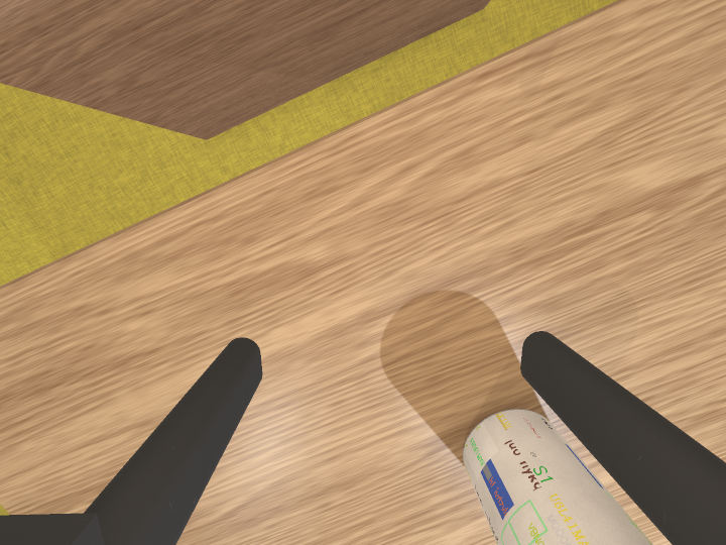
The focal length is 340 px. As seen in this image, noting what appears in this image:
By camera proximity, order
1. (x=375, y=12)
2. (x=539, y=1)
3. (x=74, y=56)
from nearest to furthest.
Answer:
(x=74, y=56) → (x=375, y=12) → (x=539, y=1)

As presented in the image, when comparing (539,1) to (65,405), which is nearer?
(65,405)

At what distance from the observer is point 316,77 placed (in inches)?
36.66

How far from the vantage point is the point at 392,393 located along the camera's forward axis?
9.76 inches

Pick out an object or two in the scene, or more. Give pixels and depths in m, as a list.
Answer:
- can (540, 486): 0.192 m

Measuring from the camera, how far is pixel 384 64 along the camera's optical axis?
3.356ft

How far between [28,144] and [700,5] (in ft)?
4.883

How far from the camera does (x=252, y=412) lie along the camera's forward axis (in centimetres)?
24.6

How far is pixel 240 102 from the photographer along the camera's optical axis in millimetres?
864

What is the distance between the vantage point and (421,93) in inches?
7.74

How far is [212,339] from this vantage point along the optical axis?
0.754 ft

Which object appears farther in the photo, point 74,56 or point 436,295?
point 74,56

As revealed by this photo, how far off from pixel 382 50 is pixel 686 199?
0.955 metres

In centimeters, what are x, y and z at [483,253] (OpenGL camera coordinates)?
(7.9, 1.2, -22.3)

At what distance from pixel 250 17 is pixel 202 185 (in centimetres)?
66.9

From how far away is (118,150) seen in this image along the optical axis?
1.050m

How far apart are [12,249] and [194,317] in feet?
4.482

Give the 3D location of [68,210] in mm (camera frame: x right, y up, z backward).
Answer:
(-943, 198, -1089)
